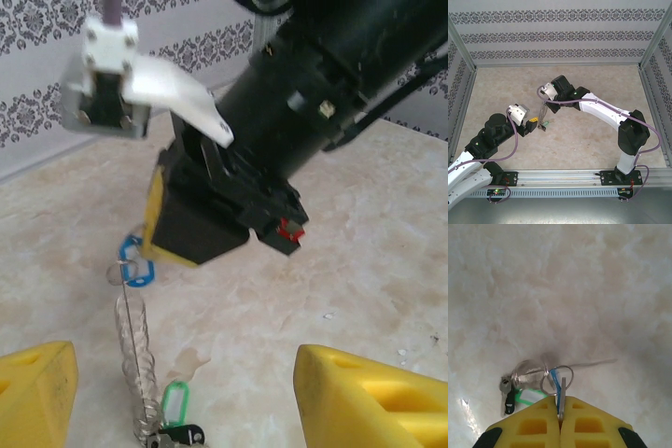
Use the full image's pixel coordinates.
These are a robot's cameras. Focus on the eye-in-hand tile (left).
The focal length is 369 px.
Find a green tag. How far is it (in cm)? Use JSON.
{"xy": [175, 402], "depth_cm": 33.2}
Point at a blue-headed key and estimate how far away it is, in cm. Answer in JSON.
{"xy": [136, 272], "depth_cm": 25.5}
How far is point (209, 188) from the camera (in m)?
0.195
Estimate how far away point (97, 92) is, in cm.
15.3
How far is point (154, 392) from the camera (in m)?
0.282
